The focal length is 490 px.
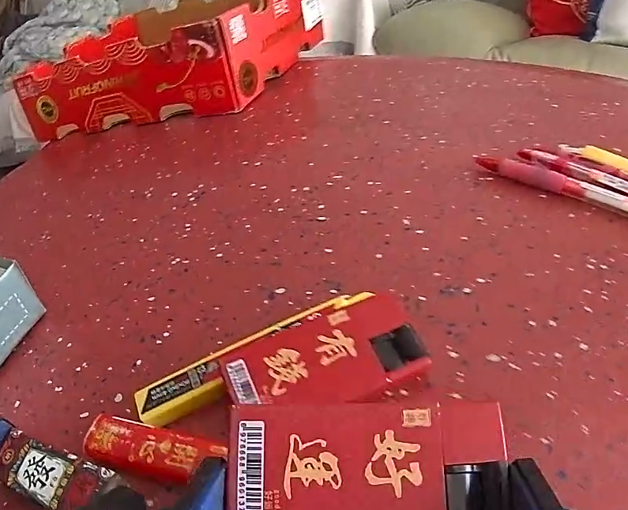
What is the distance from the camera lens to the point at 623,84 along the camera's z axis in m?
0.38

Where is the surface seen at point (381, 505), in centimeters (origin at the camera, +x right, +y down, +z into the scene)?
(1.4, 5.6, 9.8)

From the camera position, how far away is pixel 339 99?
1.324 feet

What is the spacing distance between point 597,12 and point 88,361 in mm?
1047

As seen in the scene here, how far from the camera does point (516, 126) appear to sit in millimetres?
316

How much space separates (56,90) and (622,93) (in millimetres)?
553

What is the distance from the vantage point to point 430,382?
16.4 cm

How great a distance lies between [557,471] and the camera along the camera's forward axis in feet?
0.41

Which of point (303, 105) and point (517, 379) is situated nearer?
point (517, 379)

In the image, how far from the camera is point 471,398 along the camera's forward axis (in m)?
0.15

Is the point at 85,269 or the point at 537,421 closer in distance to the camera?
the point at 537,421

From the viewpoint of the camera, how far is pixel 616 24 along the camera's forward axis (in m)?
0.75

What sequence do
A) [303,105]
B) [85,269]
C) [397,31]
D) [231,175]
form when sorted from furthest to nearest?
[397,31] → [303,105] → [231,175] → [85,269]

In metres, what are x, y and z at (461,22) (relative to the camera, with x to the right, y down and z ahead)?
(0.275, -0.477, 0.867)

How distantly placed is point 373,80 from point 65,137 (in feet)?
1.12

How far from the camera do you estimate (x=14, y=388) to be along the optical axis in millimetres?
202

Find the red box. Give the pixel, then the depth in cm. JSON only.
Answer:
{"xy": [365, 472], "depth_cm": 10.3}

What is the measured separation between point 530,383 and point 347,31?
2.929 feet
